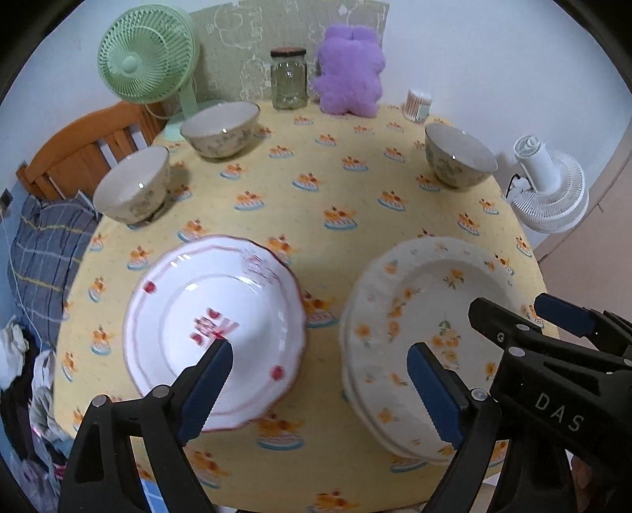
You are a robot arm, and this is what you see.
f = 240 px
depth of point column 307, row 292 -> 23.3 cm.
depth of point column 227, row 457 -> 15.4 cm.
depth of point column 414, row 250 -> 21.0 cm.
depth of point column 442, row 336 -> 20.2 cm.
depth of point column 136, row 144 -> 50.2 cm.
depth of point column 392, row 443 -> 13.8 cm.
